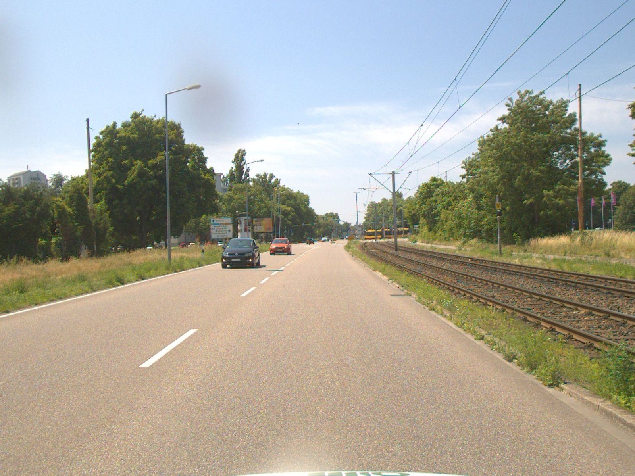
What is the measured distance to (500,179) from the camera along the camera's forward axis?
5418cm

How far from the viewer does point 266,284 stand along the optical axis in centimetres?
2133

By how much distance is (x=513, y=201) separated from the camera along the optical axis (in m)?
54.5

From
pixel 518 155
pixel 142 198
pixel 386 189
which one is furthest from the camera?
pixel 142 198

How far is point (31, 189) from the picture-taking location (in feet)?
125

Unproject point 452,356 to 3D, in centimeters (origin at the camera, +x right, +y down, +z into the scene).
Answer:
(177, 148, 840)

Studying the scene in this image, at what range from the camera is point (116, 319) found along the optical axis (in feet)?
40.5

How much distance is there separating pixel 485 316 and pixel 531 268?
54.1ft

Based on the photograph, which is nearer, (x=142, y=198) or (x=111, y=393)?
(x=111, y=393)

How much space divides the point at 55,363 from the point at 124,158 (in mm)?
64971

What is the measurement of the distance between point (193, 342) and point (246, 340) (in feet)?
2.58

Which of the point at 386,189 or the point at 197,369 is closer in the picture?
the point at 197,369

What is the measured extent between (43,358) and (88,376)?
4.93ft

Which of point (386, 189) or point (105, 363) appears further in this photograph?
point (386, 189)

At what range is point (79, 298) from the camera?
56.1 feet

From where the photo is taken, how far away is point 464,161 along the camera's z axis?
6809 cm

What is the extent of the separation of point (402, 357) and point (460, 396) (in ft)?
6.68

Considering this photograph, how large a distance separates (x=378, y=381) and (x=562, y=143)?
47775mm

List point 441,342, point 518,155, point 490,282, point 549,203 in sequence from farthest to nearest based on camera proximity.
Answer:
point 518,155 > point 549,203 > point 490,282 > point 441,342

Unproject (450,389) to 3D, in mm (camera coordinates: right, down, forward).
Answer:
(1358, 1477, 6526)

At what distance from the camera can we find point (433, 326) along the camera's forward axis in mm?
11027

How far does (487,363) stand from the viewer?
308 inches

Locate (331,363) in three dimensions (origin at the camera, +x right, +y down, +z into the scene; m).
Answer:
(0.17, 1.46, 7.88)
